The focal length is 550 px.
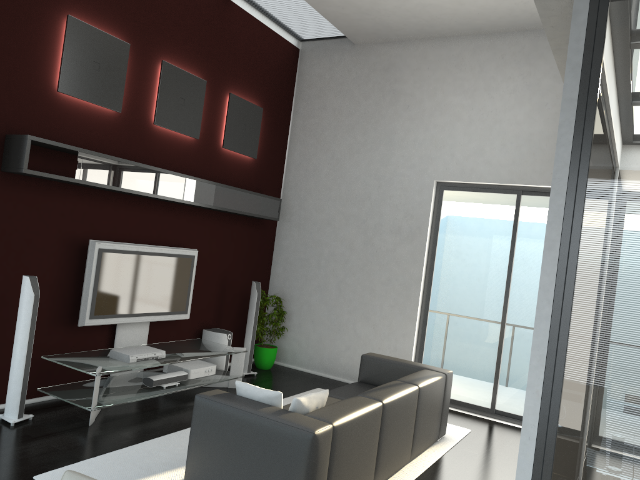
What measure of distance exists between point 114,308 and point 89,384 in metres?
0.73

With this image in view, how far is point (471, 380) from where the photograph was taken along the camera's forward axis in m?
6.54

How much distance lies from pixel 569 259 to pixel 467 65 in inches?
215

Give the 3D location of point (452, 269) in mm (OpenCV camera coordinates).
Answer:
(1611, 354, 6755)

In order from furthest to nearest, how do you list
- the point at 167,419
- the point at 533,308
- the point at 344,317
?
1. the point at 344,317
2. the point at 533,308
3. the point at 167,419

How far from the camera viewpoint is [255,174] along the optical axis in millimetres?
7416

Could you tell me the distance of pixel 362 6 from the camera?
6360 mm

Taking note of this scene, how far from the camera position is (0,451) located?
3.86 meters

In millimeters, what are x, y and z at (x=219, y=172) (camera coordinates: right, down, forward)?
(-1228, -823, 6786)

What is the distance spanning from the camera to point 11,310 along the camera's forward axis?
185 inches

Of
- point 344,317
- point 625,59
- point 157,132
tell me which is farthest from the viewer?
point 344,317

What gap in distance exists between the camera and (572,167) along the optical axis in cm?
187

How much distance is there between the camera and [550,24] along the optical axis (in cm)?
223

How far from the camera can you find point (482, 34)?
21.9 feet

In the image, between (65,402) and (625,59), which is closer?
(625,59)

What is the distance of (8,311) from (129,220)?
1454 mm

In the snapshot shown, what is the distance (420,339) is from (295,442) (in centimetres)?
399

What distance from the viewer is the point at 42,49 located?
4694mm

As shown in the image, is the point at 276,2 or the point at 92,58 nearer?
the point at 92,58

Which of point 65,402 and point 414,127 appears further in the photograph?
point 414,127

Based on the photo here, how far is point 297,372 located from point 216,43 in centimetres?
428

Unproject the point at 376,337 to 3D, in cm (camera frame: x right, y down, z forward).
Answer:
(72, 124, 707)

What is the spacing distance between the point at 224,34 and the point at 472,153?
10.8 ft
